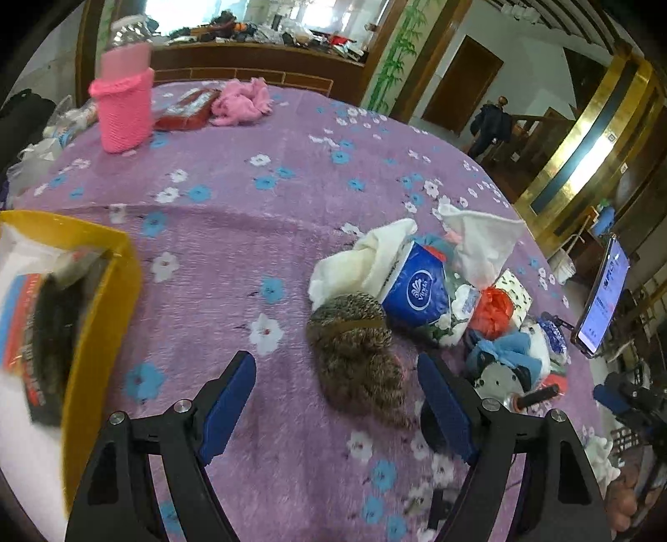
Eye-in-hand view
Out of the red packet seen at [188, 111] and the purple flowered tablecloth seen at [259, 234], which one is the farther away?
the red packet
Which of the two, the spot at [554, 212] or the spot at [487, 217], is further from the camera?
the spot at [554, 212]
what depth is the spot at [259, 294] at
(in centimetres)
16.9 centimetres
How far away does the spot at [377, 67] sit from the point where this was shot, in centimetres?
87.0 centimetres
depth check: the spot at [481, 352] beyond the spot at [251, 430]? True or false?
true
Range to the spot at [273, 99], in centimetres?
38.2 centimetres
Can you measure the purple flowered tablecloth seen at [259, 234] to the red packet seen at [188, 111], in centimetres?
27.0 centimetres
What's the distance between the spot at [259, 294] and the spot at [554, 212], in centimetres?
248.5 centimetres
